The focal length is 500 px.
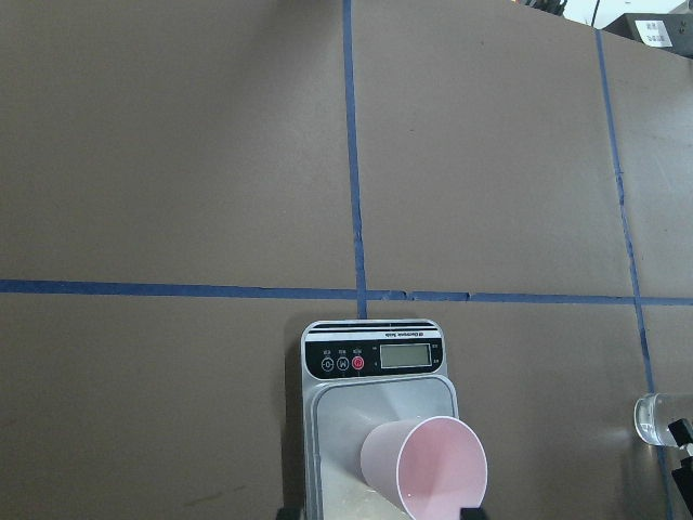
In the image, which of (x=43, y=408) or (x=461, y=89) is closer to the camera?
(x=43, y=408)

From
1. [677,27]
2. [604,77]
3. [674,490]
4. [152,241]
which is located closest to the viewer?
[152,241]

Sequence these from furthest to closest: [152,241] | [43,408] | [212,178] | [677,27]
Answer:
[677,27], [212,178], [152,241], [43,408]

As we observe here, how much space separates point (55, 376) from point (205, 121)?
25.0 cm

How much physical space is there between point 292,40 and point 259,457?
407mm

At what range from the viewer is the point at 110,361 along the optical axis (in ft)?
1.299

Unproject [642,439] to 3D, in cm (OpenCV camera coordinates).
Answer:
(35.4, 21.1, 60.0)

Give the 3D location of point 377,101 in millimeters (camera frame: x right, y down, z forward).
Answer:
(33, -176, 549)

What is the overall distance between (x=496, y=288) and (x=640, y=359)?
23.0 centimetres

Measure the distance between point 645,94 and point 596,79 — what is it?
0.334ft

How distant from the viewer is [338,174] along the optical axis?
0.511 metres

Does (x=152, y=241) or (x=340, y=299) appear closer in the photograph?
(x=152, y=241)

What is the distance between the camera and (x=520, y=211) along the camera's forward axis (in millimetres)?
599

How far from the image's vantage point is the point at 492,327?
0.547 m

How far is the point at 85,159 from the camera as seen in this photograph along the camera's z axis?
0.419 metres

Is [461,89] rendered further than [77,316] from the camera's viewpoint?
Yes

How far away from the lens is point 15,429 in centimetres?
36.3

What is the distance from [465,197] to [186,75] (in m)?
0.316

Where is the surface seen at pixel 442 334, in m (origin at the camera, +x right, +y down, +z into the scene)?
(0.094, 0.071, 0.499)

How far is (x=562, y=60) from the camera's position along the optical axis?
0.684m

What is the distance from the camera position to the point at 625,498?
0.573 metres

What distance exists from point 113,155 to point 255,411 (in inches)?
9.81

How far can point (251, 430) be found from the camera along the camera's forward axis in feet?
1.402
